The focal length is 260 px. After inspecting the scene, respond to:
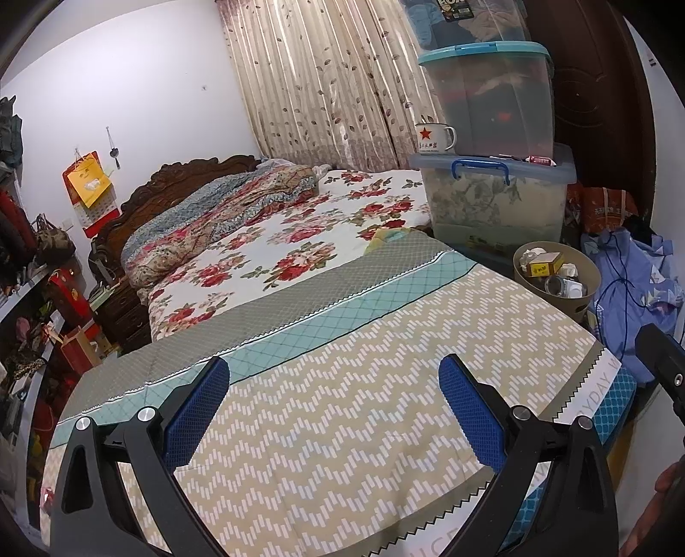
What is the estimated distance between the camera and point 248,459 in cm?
24.9

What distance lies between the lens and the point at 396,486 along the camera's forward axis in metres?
0.196

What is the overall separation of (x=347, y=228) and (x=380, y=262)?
0.408 m

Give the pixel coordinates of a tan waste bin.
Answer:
[588,279]

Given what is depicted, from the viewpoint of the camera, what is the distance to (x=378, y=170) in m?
1.520

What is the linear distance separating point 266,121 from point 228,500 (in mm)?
2459

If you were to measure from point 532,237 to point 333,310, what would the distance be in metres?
0.517

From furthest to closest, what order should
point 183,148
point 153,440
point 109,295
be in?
point 183,148
point 109,295
point 153,440

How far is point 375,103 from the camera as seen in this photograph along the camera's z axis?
1.188 meters

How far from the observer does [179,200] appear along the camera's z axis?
1.834 metres

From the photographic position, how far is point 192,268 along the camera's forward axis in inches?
43.83

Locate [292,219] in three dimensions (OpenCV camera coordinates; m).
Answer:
(-0.217, -0.344, 1.270)

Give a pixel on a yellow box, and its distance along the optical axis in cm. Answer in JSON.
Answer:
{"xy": [542, 267], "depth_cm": 35.0}

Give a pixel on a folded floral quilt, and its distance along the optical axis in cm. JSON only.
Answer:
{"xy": [222, 219], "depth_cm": 140.6}

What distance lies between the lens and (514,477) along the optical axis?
0.039 meters

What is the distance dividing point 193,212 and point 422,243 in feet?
5.693

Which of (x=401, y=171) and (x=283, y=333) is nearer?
(x=283, y=333)

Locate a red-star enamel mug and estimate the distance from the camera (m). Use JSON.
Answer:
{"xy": [433, 137], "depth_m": 0.568}

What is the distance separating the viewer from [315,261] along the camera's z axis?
80.0cm

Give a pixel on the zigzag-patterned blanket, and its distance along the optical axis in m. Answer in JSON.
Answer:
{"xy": [342, 386], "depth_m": 0.318}

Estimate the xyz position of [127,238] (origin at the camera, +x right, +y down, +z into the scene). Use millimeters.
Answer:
(-1663, -404, 1587)

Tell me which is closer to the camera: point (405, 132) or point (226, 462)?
point (226, 462)
